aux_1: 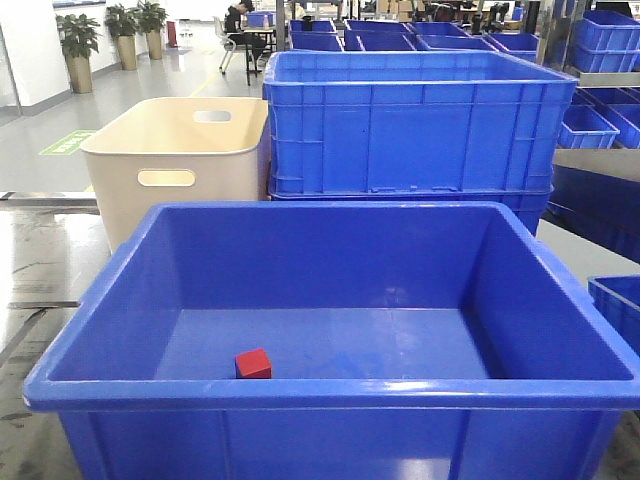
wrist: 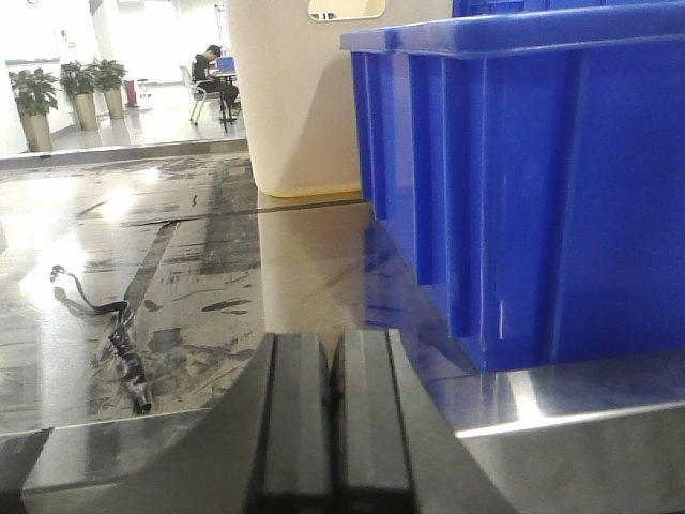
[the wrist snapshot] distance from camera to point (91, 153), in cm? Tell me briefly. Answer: Point (91, 153) sits 86.1 centimeters from the camera.
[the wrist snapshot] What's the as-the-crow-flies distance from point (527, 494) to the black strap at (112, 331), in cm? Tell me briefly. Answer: The vector from point (527, 494) to the black strap at (112, 331) has a length of 25.9 centimeters.
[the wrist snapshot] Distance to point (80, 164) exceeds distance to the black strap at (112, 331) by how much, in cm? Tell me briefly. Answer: The depth gap between the black strap at (112, 331) and the farther point (80, 164) is 52.7 centimeters.
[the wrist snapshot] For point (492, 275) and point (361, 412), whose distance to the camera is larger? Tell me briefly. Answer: Of the two, point (492, 275) and point (361, 412), the farther is point (492, 275).
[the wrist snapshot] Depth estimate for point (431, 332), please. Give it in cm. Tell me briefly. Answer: Looking through the camera, point (431, 332) is about 31.8 centimeters away.
